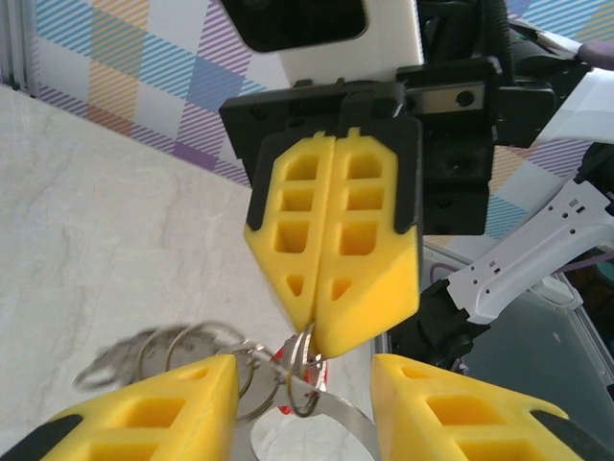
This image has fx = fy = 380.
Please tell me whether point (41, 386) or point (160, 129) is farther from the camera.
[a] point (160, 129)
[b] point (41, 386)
a
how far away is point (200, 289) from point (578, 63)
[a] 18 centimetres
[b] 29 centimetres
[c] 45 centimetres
c
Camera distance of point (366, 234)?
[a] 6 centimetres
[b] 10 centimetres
b
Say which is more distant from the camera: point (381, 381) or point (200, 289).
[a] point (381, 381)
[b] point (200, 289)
b
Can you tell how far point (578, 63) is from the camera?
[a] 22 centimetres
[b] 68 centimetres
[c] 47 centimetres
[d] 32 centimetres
a
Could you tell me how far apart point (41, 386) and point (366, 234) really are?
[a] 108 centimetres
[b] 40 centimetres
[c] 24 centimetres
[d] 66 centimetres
b
